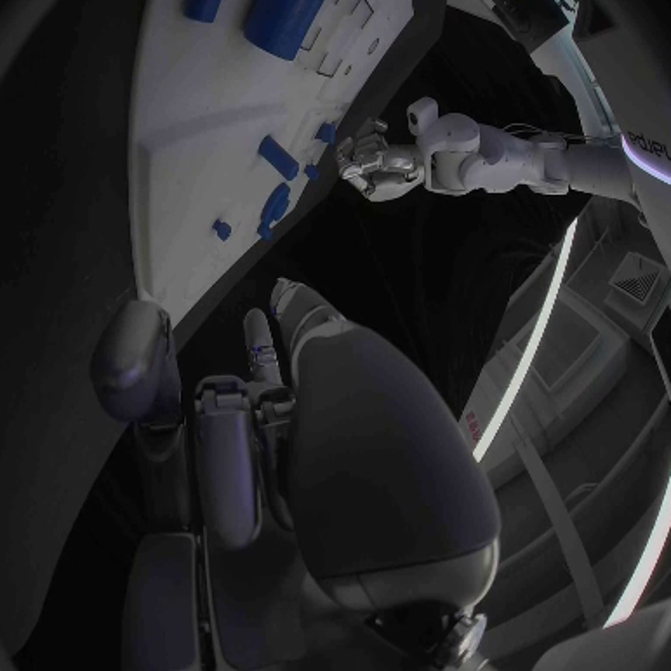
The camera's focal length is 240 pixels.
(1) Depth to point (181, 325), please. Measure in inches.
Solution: 11.3 in
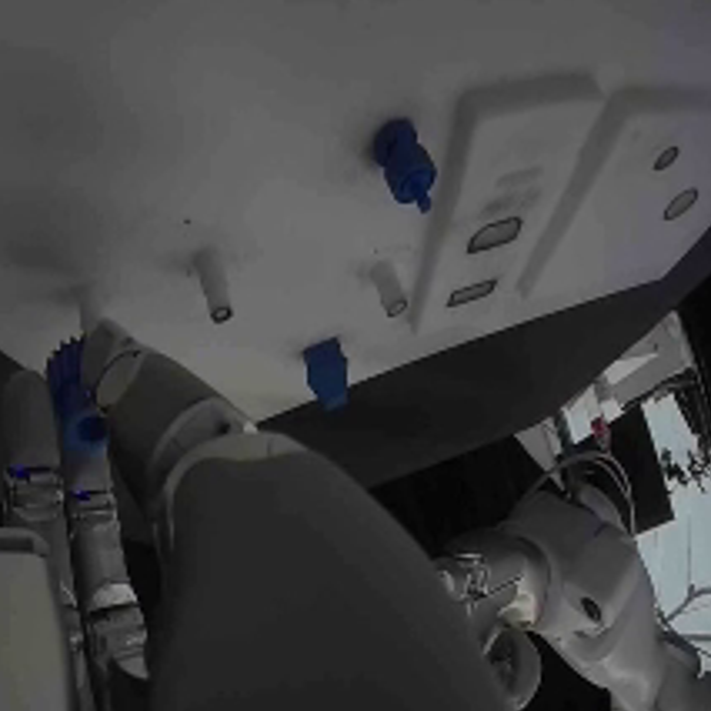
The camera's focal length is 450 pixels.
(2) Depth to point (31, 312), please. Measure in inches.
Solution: 4.6 in
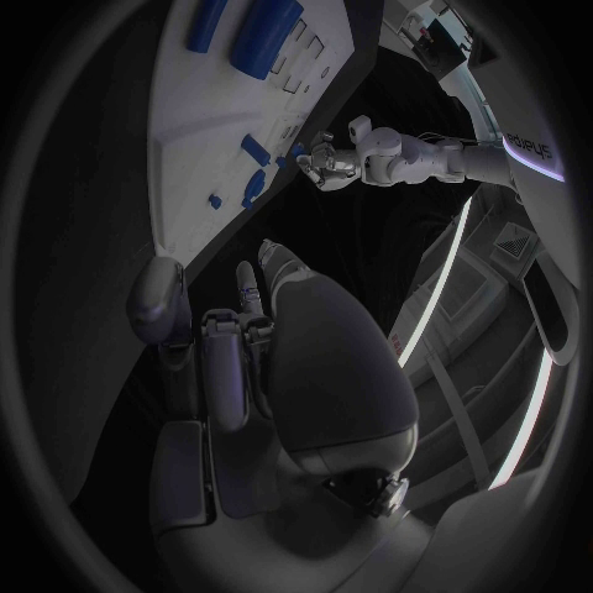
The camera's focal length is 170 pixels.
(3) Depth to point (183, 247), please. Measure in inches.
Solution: 8.4 in
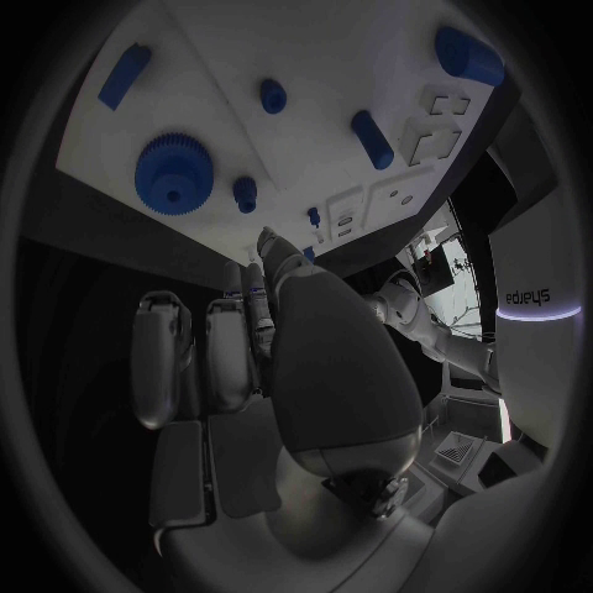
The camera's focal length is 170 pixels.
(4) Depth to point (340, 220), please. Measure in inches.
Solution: 9.4 in
